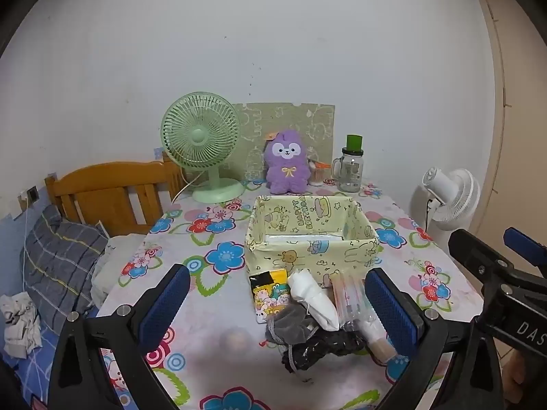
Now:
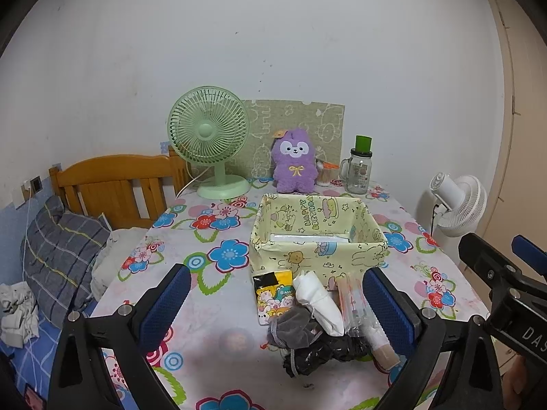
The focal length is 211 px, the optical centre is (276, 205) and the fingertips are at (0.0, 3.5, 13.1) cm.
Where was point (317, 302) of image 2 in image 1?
[312, 299]
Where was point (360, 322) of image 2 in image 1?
[355, 316]
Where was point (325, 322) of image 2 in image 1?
[321, 317]
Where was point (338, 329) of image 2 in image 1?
[333, 324]
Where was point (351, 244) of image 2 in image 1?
[343, 242]
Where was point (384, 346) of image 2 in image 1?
[380, 340]
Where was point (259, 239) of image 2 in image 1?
[253, 241]
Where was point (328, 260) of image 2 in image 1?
[322, 258]
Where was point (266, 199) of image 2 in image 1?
[259, 201]
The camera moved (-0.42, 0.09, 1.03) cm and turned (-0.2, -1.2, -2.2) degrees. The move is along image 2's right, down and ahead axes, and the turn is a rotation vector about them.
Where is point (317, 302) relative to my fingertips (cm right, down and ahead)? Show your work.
Same point in image 1: (312, 299)
Lens distortion: small
Without the rotation = (312, 299) rotated by (0.2, 1.2, 2.2) degrees = (313, 300)
Shift in x = 313 − 317 = -4 px, too small to triangulate
Estimated depth ≈ 21.3 cm
Right of the camera ≈ 4.6 cm
Down from the camera ≈ 10.7 cm
From the fingertips = (right, down, depth) − fingertips = (4.6, 10.7, 21.3) − (0.0, 3.5, 13.1) = (4.6, 7.2, 8.2) cm
Between the fingers? no
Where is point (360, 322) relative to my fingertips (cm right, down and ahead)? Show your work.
Same point in image 1: (355, 316)
Lens distortion: too large to triangulate
Estimated depth ≈ 20.7 cm
Right of the camera ≈ 10.0 cm
Down from the camera ≈ 13.8 cm
From the fingertips = (right, down, depth) − fingertips = (10.0, 13.8, 20.7) − (0.0, 3.5, 13.1) = (10.0, 10.3, 7.6) cm
Between the fingers? no
